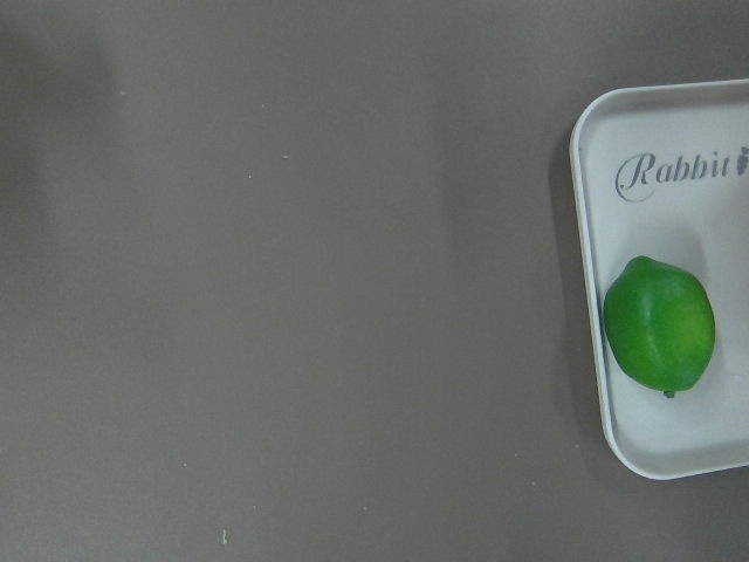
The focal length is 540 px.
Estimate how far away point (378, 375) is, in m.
0.30
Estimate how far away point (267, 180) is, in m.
0.29
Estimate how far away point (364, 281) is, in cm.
30.1
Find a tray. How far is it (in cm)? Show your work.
Pixel: (591, 233)
Edge pixels: (658, 86), (658, 479)
Span in the image = 479 - 86 = 393 px
Real span: about 22.4 cm
Depth = focal length * real span / span in the image = 540 * 22.4 / 393 = 30.8 cm
